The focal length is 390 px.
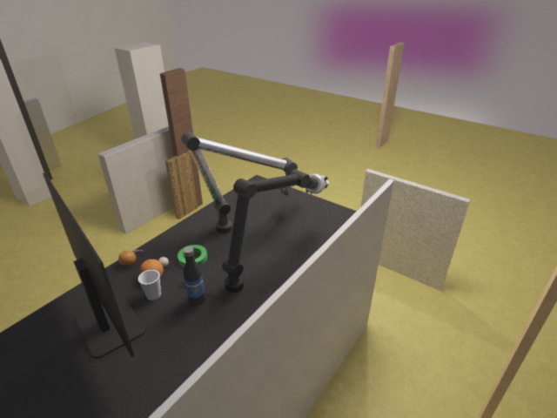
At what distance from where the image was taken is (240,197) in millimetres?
1265

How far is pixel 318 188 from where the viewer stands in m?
1.513

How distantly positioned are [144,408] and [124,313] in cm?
36.6

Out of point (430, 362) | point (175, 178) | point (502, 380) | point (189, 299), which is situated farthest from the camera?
point (175, 178)

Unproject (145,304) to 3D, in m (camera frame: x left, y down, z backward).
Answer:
(0.470, 0.338, -1.371)

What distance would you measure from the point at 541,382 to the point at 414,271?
0.835 meters

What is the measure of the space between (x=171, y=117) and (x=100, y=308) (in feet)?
5.794

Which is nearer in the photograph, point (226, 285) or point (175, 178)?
point (226, 285)

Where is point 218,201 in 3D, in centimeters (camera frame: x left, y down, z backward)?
(25.4, -3.1, -162.3)

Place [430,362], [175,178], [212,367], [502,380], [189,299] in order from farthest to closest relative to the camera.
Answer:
[175,178], [430,362], [502,380], [189,299], [212,367]

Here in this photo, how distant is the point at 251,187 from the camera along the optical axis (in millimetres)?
1250

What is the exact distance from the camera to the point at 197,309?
4.429ft

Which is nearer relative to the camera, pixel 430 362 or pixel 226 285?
pixel 226 285

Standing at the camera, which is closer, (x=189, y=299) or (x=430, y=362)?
(x=189, y=299)

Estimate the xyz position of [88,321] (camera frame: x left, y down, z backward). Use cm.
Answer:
(63.7, 37.7, -129.5)

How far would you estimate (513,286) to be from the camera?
7.997 feet

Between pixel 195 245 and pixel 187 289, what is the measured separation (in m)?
0.308

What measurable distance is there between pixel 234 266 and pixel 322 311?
39.0 cm

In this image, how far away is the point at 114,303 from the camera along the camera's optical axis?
36.71 inches

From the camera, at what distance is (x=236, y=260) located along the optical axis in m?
1.357

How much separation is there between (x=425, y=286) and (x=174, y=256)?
5.319ft

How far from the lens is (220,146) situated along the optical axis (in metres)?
1.465

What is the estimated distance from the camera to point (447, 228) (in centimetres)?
217.8
